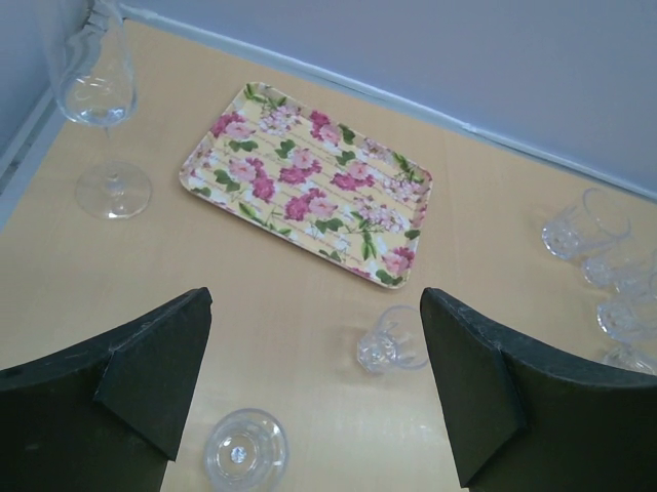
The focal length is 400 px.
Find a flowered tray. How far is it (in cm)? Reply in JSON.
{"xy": [291, 169], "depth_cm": 51.8}
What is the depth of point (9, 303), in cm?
35.2
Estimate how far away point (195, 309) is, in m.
0.135
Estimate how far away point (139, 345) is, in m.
0.096
